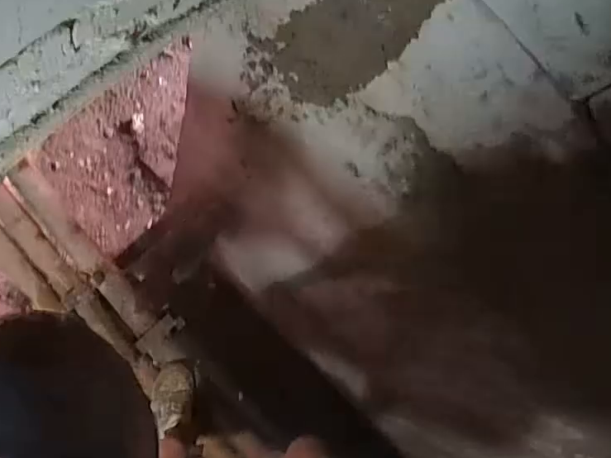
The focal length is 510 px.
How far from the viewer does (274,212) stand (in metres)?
1.303

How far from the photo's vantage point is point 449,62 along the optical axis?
0.567m

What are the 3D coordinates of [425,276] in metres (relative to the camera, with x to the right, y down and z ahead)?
(0.240, 0.091, 0.990)

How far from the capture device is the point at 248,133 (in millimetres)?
1098

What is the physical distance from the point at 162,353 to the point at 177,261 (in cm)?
42.6

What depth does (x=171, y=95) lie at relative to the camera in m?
2.916

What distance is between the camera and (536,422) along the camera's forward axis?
1039 mm

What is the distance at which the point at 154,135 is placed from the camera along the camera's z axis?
113.30 inches

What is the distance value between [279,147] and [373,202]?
23.7 centimetres

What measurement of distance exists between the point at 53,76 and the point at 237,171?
91.4 cm

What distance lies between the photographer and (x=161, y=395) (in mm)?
1265

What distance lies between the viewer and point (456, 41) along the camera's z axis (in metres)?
0.533

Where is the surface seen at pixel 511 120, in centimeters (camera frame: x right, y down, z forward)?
(24.6, -13.3, 56.3)

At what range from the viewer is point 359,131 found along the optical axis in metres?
0.793

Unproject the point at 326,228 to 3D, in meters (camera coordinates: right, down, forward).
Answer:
(0.048, -0.002, 1.169)
